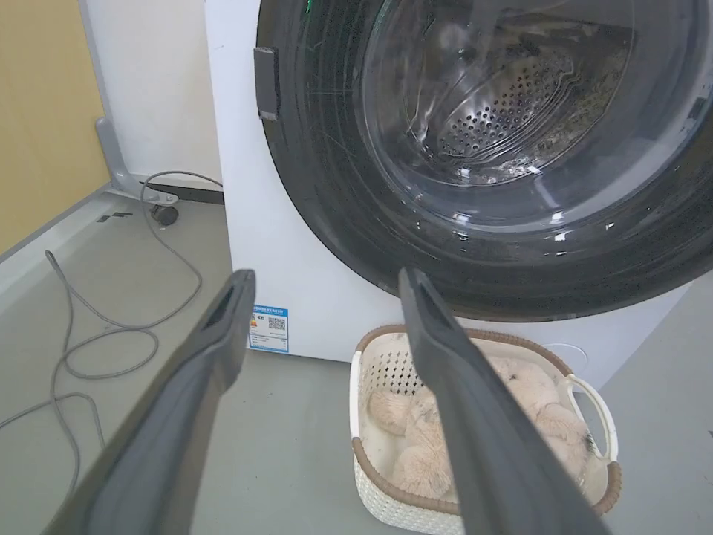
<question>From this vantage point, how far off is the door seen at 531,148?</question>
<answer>44.0 cm</answer>
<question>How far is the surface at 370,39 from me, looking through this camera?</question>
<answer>34.5 cm</answer>
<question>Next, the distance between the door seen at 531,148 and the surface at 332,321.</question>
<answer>36.0 cm</answer>
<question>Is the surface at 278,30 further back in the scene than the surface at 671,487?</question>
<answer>no</answer>
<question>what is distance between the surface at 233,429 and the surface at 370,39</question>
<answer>55.8 cm</answer>
